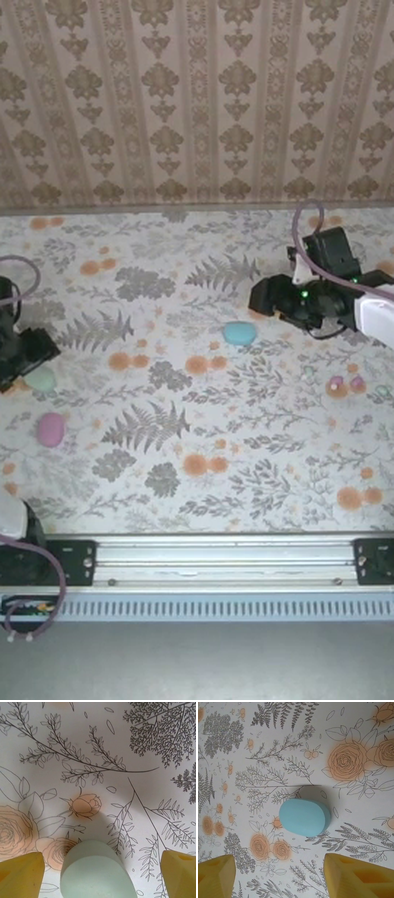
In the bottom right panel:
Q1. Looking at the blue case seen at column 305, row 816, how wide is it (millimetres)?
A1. approx. 41 millimetres

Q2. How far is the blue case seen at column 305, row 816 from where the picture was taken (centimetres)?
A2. approx. 18.3 centimetres

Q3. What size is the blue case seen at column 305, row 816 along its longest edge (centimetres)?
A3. approx. 6.1 centimetres

